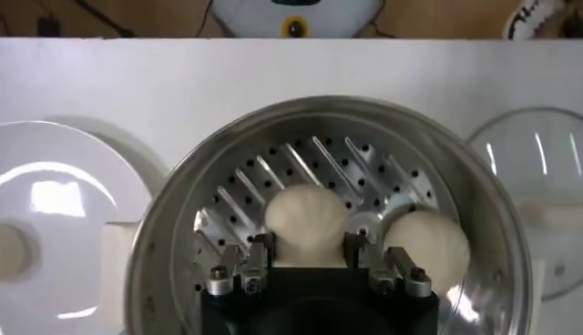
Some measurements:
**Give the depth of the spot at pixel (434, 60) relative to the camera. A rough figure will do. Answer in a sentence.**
I'd say 43 centimetres.

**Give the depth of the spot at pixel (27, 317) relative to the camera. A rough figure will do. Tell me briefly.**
Roughly 41 centimetres from the viewpoint.

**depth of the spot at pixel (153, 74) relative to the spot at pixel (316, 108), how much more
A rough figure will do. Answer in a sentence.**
That's about 17 centimetres.

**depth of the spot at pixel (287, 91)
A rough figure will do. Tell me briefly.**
Roughly 42 centimetres from the viewpoint.

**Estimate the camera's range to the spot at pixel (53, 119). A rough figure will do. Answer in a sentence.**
I'd say 40 centimetres.

